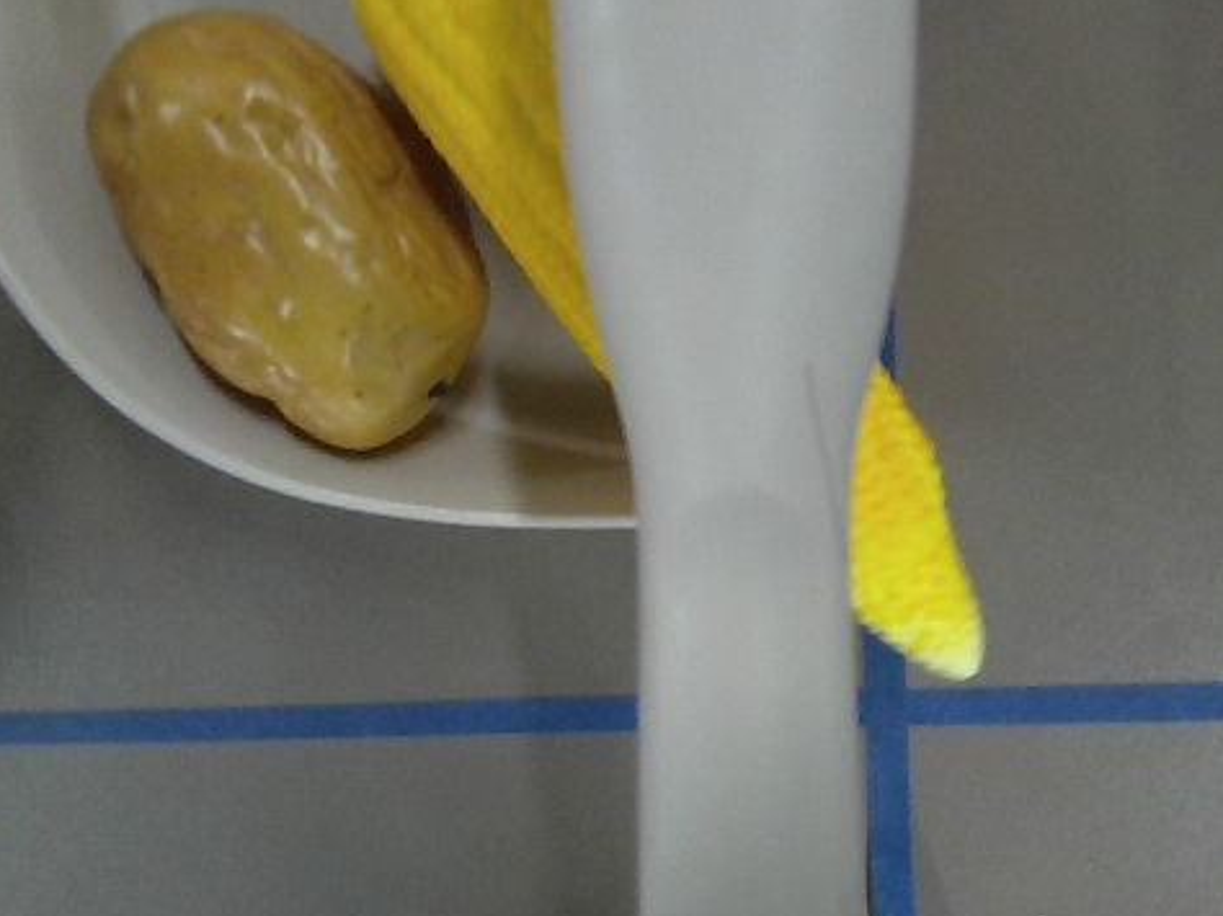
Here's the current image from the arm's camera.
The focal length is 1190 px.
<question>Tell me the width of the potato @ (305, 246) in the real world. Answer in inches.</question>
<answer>about 2.3 in</answer>
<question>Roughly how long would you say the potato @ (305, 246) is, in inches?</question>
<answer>about 3.5 in</answer>
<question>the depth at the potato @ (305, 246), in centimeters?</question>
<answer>about 22.3 cm</answer>
